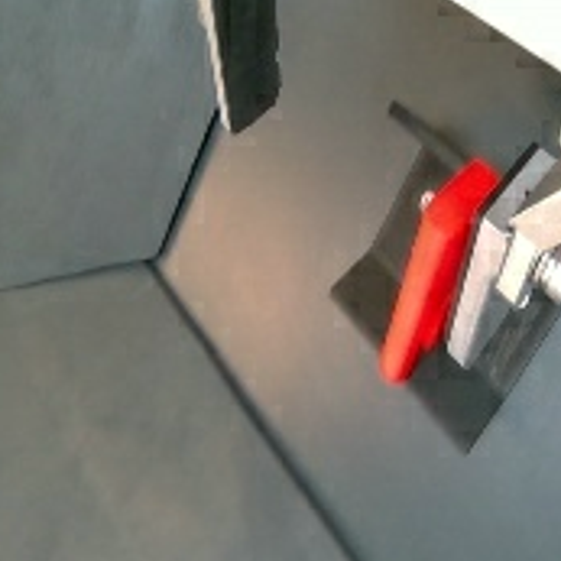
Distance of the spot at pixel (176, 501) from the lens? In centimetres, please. 40.0 cm
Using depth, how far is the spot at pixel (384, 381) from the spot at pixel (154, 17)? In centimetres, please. 27.9 cm
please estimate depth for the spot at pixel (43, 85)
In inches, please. 17.0 in
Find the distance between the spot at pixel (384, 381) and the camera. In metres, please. 0.364 m
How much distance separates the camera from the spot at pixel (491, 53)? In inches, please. 12.5 in
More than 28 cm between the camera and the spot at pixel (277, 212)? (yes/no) Yes
